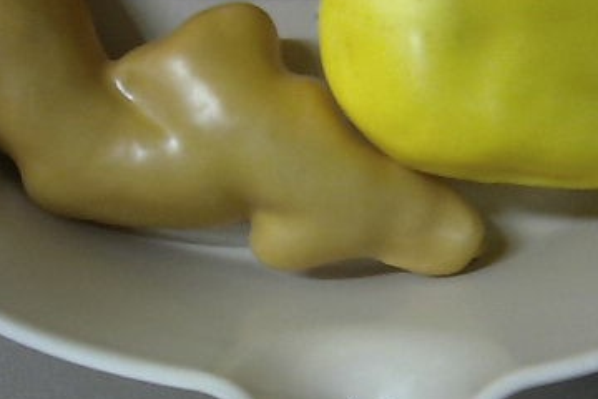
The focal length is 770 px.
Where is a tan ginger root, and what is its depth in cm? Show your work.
Position in the image: (173, 147)
Edges: (140, 228), (222, 5)
Size in the image = √((222 - 140)² + (228 - 5)²) = 238 px
Physical size ≈ 5.1 cm
Distance from the camera = focal length × physical size / size in the image = 770 × 5.1 / 238 = 16.5 cm
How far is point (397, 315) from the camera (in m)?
0.163
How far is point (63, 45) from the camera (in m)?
0.161
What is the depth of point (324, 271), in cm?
18.2
